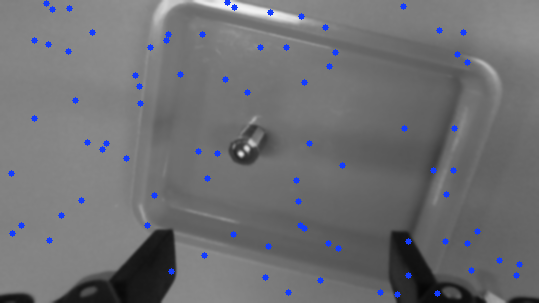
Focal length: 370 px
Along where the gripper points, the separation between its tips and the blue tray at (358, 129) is 222 mm.
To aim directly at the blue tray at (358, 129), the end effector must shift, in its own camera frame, up.
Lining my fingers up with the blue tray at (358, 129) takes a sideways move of 66 mm right.
